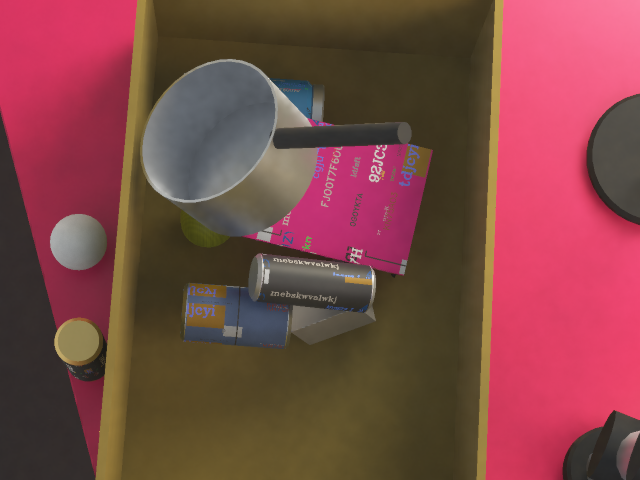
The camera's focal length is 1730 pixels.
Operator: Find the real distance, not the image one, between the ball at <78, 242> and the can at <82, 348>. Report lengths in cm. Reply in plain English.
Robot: Measured in 3D, the distance from the ball at <78, 242> to the can at <82, 348> is 15 cm.
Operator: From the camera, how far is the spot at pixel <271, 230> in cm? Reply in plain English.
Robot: The camera sees the spot at pixel <271, 230> at a depth of 195 cm.
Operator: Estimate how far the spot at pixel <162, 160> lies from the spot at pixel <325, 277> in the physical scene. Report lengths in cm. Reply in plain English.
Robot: Going straight from the spot at pixel <325, 277> to the spot at pixel <162, 160> covers 22 cm.
